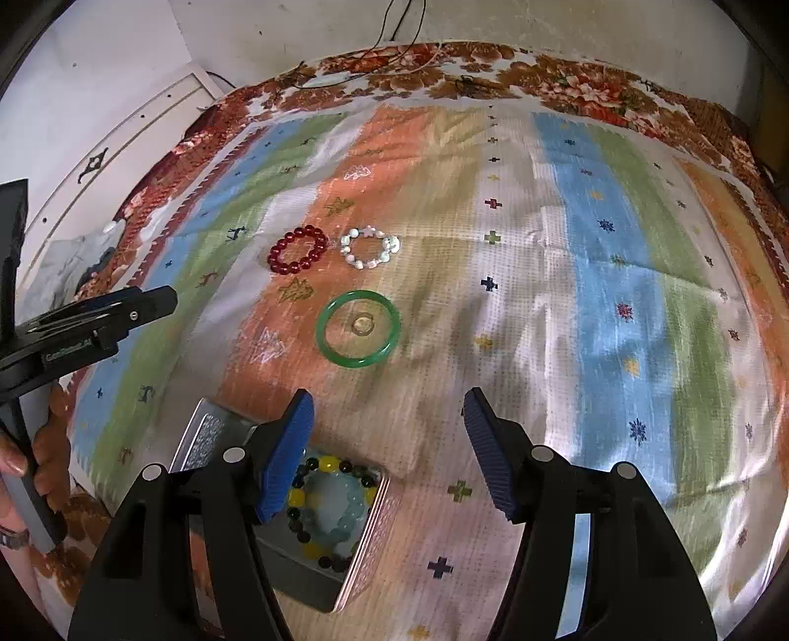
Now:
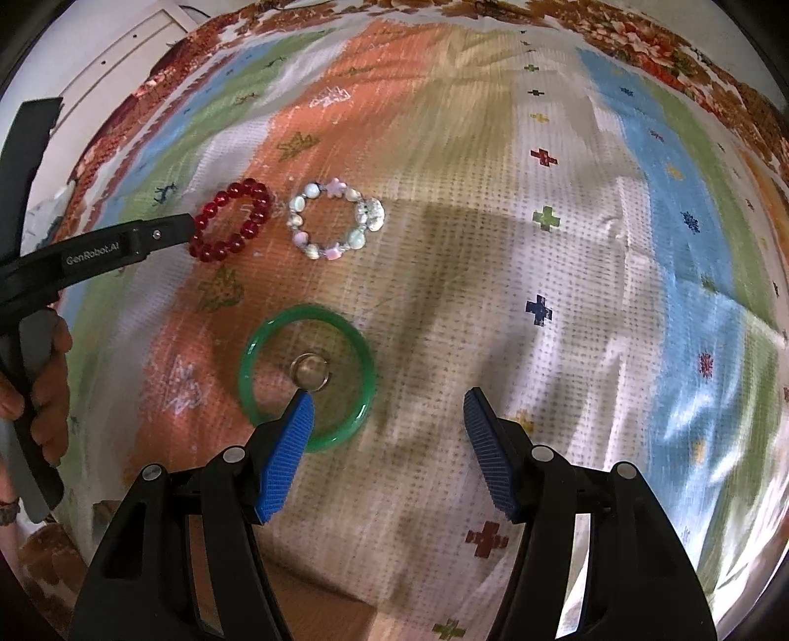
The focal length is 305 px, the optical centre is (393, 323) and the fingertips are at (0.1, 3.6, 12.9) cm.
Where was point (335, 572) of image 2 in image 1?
[376, 450]
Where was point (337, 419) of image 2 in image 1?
[377, 349]
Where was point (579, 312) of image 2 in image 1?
[515, 285]
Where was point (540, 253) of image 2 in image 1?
[489, 256]
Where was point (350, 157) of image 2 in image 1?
[375, 213]
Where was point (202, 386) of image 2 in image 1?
[285, 343]
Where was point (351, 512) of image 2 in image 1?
[387, 400]
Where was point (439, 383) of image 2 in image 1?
[435, 324]
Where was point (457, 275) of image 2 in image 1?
[442, 271]
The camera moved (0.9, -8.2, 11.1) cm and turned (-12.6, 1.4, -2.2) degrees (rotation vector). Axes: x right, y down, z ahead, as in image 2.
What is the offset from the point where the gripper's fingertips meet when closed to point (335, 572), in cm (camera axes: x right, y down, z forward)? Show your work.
Match in image 1: (376, 450)
Lens distortion: too large to triangulate
Depth ≈ 11.5 cm
Right of the camera ≈ -3.0 cm
Down from the camera ≈ 12.8 cm
From the fingertips = (right, down, depth) − fingertips = (-3.0, 12.8, 11.5) − (0.1, 3.6, 12.9) = (-3.1, 9.2, -1.4) cm
Between the fingers? no
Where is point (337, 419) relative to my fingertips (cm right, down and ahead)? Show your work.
Match in image 1: (377, 349)
Lens distortion: small
Corrected for the turn = (377, 349) rotated by (12.6, -1.4, 2.2) degrees = (370, 281)
Parallax in y = 281 − 419 = -138 px
Pixels from centre = 281 − 323 = -42 px
Depth = (focal length × move down − pixels from centre × move ahead) / parallax = (305 × (-8.2) − (-42) × 11.1) / (-138) = (-2501 − (-466.2)) / (-138) = -2034.8 / (-138) = 14.7 cm
Right of the camera ≈ -2.8 cm
Down from the camera ≈ 4.9 cm
From the fingertips = (right, down, depth) − fingertips = (-2.8, 4.9, 14.7) − (0.1, 3.6, 12.9) = (-2.9, 1.3, 1.8) cm
Between the fingers? maybe
